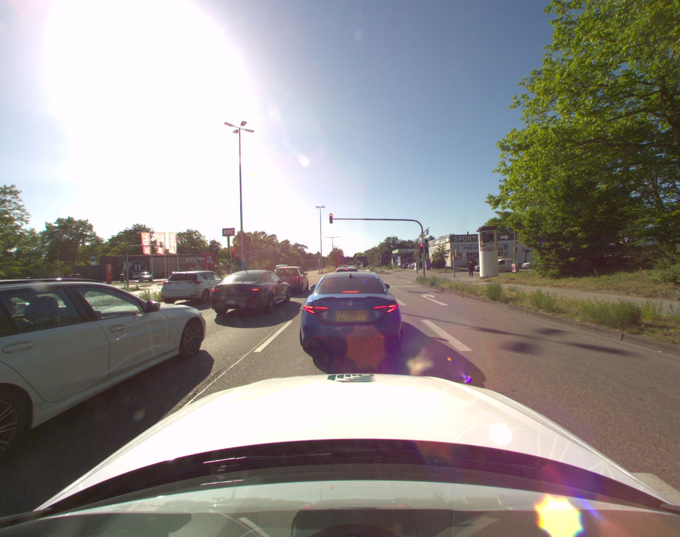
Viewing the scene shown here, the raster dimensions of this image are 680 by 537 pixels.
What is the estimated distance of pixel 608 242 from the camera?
12.2 metres

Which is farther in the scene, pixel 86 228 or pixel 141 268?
pixel 86 228

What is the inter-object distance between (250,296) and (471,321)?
20.5ft

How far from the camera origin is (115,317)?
350cm

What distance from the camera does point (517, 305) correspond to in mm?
9480

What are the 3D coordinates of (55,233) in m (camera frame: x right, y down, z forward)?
(-72.51, -8.97, 75.05)

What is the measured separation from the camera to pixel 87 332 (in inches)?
122

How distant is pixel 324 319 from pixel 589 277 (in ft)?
46.9

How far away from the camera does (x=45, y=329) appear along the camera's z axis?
2740mm

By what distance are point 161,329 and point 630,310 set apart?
29.6 feet

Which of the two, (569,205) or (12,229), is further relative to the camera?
(12,229)

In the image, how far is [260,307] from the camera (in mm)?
9098

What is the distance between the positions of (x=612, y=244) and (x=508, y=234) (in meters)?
45.0

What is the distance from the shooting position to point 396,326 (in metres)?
4.70

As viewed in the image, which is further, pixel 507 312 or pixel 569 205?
pixel 569 205

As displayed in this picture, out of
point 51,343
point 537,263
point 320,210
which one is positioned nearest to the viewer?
point 51,343

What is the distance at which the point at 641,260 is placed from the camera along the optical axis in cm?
1087

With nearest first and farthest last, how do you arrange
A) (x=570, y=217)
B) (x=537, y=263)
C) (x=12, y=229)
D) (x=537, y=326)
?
(x=537, y=326), (x=570, y=217), (x=537, y=263), (x=12, y=229)

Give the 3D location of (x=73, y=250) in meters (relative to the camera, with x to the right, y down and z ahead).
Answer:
(-69.73, -4.78, 76.84)

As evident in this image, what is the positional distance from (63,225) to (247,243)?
1972 inches

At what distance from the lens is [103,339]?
3221 millimetres

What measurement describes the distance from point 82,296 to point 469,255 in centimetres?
5807

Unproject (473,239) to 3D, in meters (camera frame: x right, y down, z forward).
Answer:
(25.56, -5.42, 54.04)
